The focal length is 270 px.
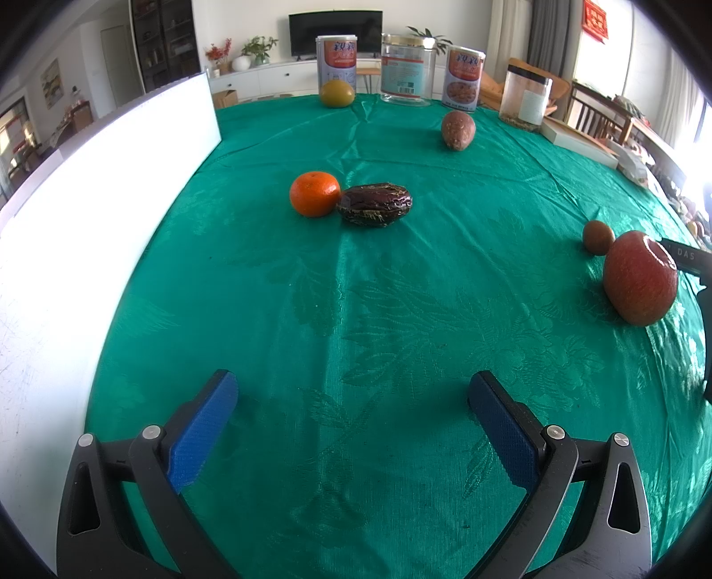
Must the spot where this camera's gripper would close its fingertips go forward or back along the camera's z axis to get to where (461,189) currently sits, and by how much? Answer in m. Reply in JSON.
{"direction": "forward", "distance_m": 0.055}

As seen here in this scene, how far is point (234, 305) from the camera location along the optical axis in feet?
0.41

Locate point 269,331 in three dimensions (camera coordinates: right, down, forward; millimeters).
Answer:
(-37, 16, 116)

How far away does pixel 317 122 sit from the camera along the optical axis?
27.2 centimetres

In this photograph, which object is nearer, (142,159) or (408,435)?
(408,435)

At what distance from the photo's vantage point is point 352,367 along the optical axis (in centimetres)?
10.7

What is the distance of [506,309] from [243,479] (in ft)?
0.46

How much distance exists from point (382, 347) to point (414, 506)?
0.215 ft

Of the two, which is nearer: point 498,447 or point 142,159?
point 498,447

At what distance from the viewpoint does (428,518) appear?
7.0 cm

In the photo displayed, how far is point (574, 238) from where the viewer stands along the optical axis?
16.0 centimetres

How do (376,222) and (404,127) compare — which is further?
(404,127)

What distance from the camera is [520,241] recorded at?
0.501ft

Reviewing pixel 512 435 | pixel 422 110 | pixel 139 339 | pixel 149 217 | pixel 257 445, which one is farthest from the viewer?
pixel 422 110

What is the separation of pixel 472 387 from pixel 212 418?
0.315 ft

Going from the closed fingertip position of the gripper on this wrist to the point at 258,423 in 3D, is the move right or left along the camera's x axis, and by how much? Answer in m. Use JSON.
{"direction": "left", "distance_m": 0.036}

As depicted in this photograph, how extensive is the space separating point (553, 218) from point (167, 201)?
1.014 ft

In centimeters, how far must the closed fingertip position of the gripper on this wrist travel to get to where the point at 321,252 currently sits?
6.1

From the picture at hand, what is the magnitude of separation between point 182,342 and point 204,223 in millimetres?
90

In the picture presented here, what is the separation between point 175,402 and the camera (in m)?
0.09

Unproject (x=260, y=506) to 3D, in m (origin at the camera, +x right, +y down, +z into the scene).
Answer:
(-0.033, 0.076, 0.073)

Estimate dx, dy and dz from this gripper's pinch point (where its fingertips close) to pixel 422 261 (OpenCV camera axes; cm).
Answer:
(3.7, -5.2, 1.0)

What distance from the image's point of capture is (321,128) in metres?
0.26

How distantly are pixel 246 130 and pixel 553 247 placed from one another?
1.109 ft

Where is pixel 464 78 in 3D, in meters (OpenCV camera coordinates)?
(0.165, -0.324, 0.290)

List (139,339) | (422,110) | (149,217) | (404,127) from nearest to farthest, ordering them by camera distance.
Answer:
(139,339) → (149,217) → (404,127) → (422,110)

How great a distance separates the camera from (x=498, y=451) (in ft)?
0.23
